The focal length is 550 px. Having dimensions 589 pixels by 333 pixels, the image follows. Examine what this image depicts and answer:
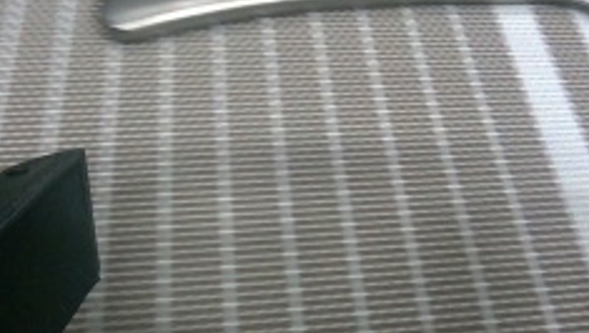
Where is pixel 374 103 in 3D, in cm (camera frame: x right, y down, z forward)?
(2.0, -1.5, 13.3)

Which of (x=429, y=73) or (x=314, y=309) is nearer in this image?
(x=314, y=309)

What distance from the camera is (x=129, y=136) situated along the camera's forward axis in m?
0.126

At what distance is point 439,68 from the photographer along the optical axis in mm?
139

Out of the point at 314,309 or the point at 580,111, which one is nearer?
the point at 314,309

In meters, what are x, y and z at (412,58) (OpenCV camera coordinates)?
(0.031, -0.028, 0.140)

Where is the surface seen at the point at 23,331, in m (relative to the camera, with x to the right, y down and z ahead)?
(-0.035, 0.021, 0.071)

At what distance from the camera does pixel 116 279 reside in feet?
0.363

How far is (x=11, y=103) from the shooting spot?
0.423 feet

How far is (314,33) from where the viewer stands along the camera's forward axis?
0.468 ft

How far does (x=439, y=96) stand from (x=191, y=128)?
0.201 feet

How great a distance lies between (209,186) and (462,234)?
0.185ft

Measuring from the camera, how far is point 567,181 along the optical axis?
12.5cm

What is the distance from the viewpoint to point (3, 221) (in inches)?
2.64

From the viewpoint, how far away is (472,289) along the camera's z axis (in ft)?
0.369

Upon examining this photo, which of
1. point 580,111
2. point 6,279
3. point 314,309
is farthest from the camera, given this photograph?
point 580,111

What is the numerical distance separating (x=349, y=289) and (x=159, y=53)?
7.5 cm

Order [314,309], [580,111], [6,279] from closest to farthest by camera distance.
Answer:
1. [6,279]
2. [314,309]
3. [580,111]

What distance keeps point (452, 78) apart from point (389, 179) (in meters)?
0.035

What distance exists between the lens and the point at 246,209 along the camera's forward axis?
0.119 metres

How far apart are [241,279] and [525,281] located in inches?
2.34

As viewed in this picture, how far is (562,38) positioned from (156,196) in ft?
0.376

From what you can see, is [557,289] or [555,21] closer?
[557,289]
